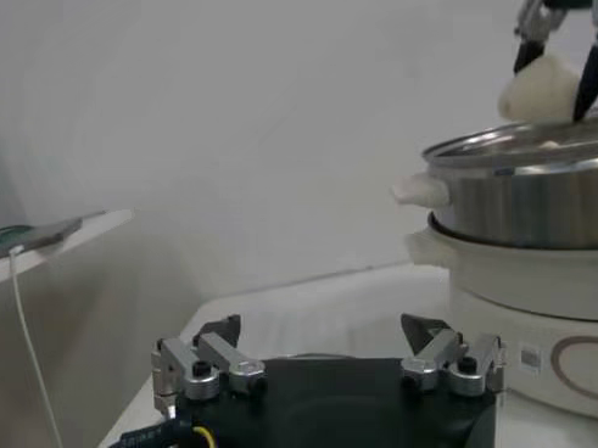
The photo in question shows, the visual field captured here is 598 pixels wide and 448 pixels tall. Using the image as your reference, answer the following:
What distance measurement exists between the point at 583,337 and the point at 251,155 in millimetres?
560

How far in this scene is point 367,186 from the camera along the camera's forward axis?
715mm

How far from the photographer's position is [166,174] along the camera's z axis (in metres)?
0.739

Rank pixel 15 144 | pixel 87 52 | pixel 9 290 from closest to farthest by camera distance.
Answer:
pixel 87 52 → pixel 15 144 → pixel 9 290

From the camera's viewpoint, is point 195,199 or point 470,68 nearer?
point 470,68

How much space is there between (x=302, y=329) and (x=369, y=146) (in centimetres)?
33.3

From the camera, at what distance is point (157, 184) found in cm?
74.5

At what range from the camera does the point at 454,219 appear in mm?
358

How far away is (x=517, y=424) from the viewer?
12.77 inches

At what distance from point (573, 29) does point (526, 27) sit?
14.04 inches

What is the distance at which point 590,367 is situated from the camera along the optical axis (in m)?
0.289

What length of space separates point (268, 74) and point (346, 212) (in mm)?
275

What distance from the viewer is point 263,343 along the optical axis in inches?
21.97

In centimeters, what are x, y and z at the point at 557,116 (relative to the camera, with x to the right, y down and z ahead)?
(23.2, -9.7, 35.6)

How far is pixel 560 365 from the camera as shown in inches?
11.87

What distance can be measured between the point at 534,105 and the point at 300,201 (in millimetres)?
431

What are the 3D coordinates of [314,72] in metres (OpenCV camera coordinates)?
(0.027, -0.256, 0.678)

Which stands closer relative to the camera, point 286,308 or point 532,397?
point 532,397

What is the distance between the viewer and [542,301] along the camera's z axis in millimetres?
302

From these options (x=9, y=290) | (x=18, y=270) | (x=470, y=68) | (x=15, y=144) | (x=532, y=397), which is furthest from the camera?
(x=9, y=290)

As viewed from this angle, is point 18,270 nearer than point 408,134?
Yes

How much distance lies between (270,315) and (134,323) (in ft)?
1.118

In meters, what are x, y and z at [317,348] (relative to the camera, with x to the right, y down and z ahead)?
(0.023, 0.160, 0.512)
